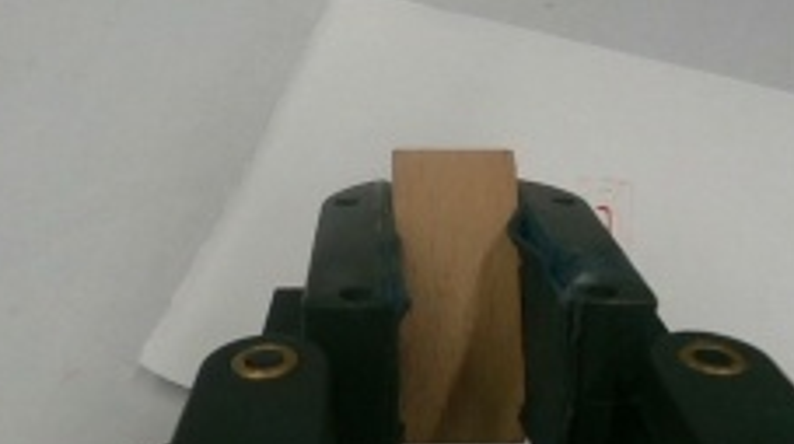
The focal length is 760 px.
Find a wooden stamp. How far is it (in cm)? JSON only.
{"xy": [459, 288], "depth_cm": 10.1}
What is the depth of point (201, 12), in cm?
18.0
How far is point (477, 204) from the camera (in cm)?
10.2
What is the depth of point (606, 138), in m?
0.16
